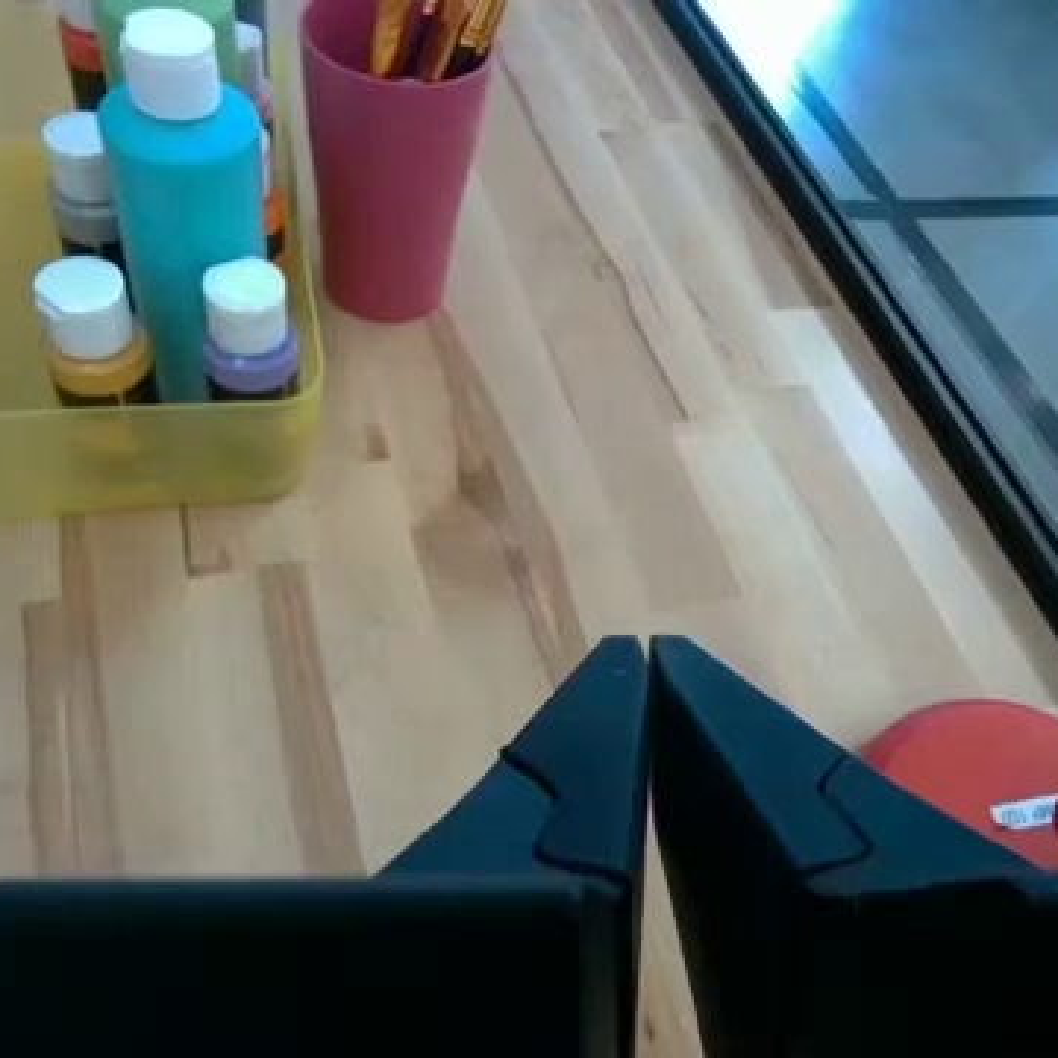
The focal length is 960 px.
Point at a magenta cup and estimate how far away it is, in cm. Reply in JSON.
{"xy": [392, 127], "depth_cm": 36.7}
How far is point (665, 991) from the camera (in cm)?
31.3
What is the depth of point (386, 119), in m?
0.364
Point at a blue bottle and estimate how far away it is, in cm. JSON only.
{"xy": [177, 119], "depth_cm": 29.5}
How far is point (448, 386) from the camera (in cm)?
44.5
